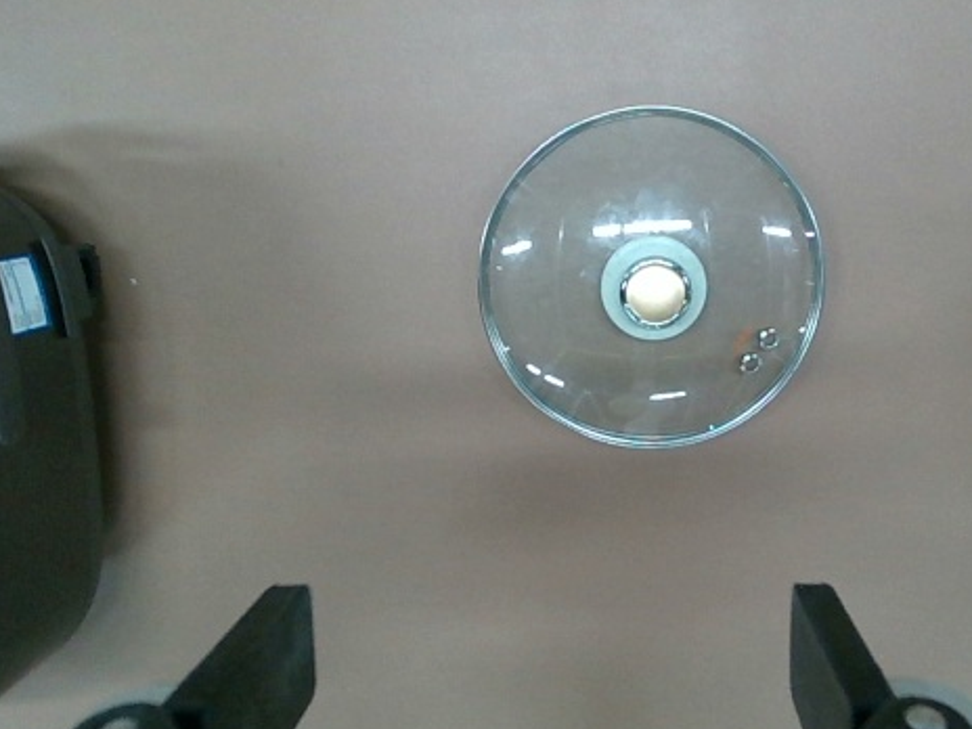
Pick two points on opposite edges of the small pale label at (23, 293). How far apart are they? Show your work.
Actual span ≈ 4.5 cm
Edge pixels: (15, 256), (32, 329)
Span in pixels = √((32 - 15)² + (329 - 256)²) = 75 px
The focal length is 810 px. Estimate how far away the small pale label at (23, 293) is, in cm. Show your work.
Distance = focal length × actual span / span in pixels = 810 × 4.5 / 75 = 48.6 cm
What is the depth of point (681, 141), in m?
0.55
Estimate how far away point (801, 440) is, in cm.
58.1
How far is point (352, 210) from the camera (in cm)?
56.3
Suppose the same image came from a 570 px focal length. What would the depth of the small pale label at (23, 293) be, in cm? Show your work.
Distance = focal length × actual span / span in pixels = 570 × 4.5 / 75 = 34.2 cm
